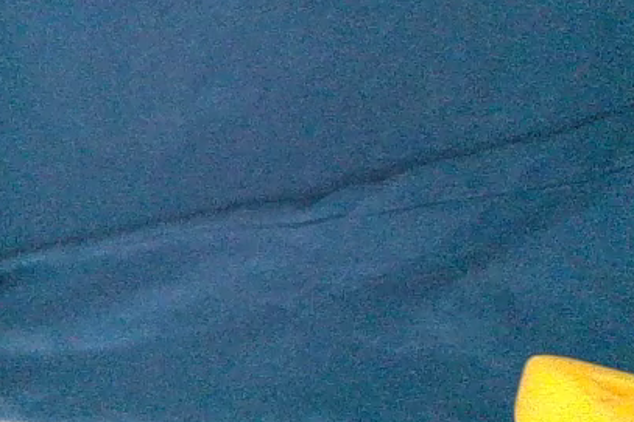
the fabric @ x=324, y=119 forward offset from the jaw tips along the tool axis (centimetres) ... 18.2
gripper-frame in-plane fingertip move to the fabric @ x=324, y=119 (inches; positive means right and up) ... [+1.3, -1.2]
